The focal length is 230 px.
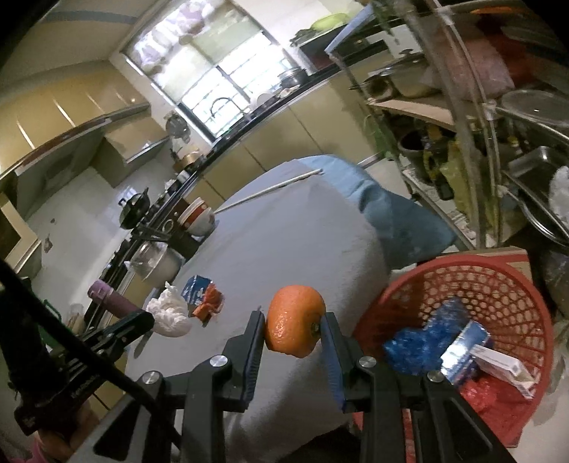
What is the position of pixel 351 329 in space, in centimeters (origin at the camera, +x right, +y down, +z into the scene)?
(7.6, 10.9, 23.6)

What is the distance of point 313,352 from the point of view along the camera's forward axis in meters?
0.211

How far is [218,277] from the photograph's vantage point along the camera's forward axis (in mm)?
477

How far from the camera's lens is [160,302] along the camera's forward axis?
0.643 feet

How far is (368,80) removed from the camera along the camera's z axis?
726 mm

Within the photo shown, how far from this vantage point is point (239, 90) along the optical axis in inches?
76.07

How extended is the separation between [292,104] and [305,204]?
1.272 m

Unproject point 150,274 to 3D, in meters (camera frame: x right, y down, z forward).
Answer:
(-0.446, 0.132, 0.661)

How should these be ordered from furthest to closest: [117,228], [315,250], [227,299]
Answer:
[117,228]
[227,299]
[315,250]

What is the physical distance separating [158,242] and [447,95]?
0.899 m

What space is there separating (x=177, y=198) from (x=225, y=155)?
1.661 ft

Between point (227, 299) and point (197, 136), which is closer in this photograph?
point (227, 299)

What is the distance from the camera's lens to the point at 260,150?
160.9 centimetres

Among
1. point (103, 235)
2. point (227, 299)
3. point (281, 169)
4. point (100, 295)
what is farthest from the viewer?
point (103, 235)

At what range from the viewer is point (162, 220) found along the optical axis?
1194 mm

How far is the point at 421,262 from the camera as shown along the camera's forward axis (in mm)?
375

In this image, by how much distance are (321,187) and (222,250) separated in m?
0.298

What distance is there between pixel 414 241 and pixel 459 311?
0.171 meters

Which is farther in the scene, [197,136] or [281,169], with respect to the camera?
[197,136]

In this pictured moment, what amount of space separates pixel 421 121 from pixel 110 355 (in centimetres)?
108.1

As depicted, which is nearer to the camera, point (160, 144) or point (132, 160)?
point (132, 160)

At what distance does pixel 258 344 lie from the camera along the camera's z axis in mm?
93

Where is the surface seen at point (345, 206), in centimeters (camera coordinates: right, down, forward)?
(9.0, -3.8, 33.2)
